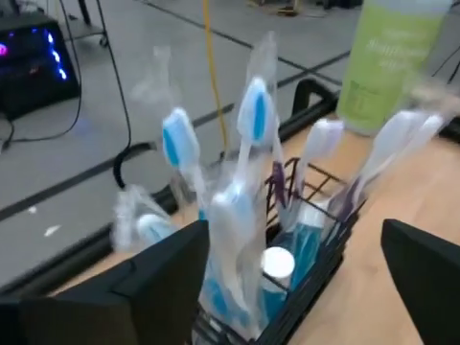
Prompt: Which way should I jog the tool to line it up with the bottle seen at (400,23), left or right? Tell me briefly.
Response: Easy: right.

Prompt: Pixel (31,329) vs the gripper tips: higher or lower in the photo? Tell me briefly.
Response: Pixel (31,329) is lower in the photo.

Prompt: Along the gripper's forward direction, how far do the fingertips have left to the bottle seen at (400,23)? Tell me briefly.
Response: The bottle seen at (400,23): 31.6 cm.

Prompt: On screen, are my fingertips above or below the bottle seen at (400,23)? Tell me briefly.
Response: The fingertips appear below the bottle seen at (400,23) in the camera image.

